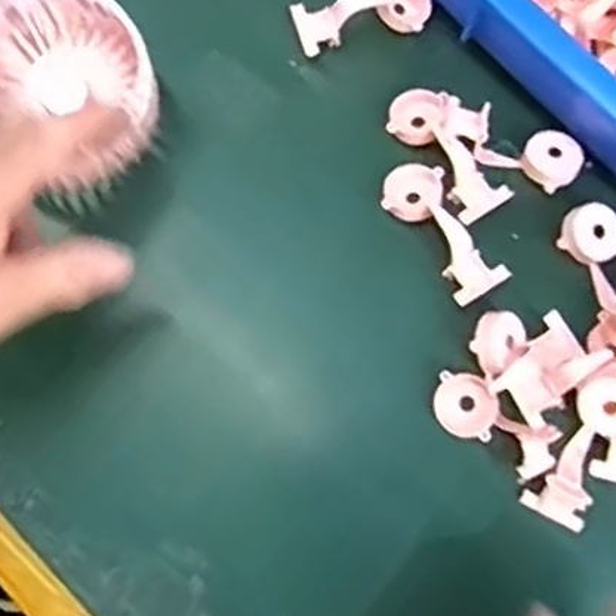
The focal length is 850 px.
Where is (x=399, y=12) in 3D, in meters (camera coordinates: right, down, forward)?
(0.049, -0.158, 0.441)

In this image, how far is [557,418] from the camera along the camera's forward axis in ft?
1.368

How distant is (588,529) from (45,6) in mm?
362

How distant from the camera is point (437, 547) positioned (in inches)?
16.94

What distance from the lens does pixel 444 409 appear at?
40.7 centimetres

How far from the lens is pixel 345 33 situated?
0.448 m

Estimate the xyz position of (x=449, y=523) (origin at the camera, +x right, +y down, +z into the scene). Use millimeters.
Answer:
(69, 103, 429)

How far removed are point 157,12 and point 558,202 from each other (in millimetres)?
235

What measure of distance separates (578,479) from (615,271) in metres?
0.100

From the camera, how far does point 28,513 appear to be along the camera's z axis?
0.404 m

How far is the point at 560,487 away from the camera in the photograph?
1.318 ft

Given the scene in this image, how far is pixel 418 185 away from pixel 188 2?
163mm

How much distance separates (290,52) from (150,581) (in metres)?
0.274

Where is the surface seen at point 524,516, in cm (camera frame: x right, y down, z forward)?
(10.4, 9.8, 42.3)

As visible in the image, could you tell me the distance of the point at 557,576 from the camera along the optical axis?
422 millimetres

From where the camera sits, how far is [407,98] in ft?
1.424

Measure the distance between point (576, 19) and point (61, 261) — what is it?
0.896 feet

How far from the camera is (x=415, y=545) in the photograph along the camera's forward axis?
1.415 feet
